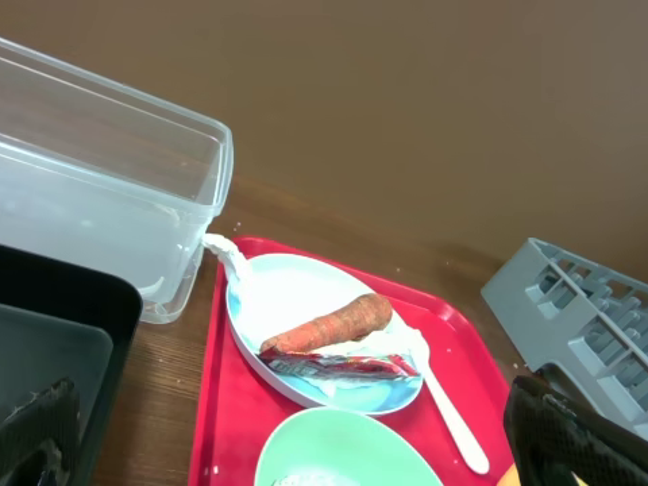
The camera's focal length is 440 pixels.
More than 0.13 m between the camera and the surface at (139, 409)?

yes

